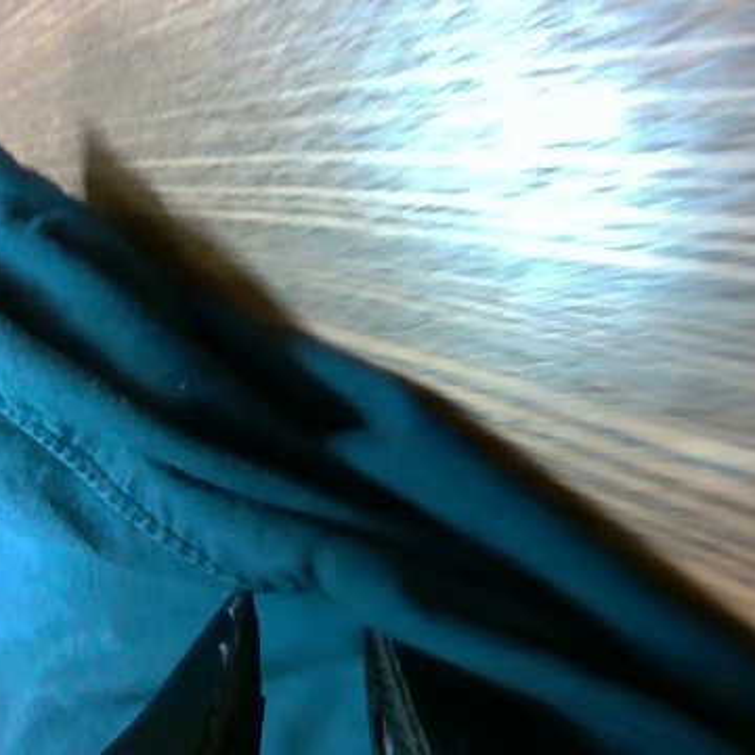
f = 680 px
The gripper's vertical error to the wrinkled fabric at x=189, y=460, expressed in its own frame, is 21 mm up.
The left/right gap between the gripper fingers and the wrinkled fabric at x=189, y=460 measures 19 mm left.
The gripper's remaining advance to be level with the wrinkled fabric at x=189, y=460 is 10 mm.
